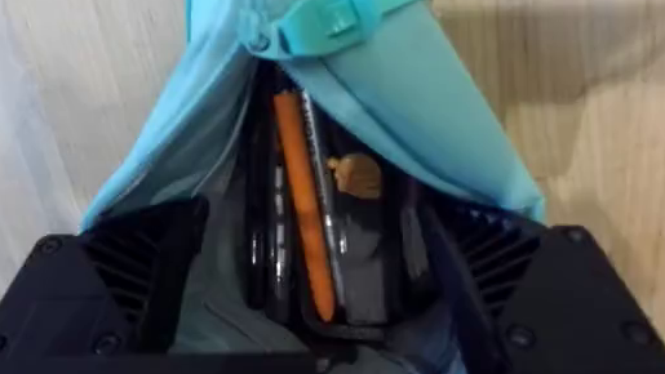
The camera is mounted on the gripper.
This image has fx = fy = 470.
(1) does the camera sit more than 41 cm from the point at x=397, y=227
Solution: no
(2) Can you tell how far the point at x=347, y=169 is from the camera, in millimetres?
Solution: Approximately 207 mm.
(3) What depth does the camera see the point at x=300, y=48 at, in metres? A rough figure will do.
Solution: That's 0.16 m.
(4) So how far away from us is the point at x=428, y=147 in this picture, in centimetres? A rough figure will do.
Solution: The point at x=428, y=147 sits about 18 cm away.
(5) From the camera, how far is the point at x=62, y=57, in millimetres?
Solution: Roughly 238 mm from the viewpoint.
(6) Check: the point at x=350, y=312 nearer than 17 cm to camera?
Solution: no
